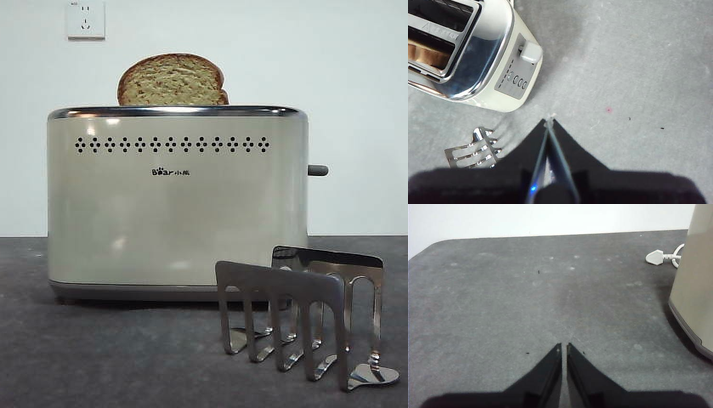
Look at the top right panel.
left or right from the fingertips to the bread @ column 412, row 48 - left
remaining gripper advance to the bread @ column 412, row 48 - 14.2cm
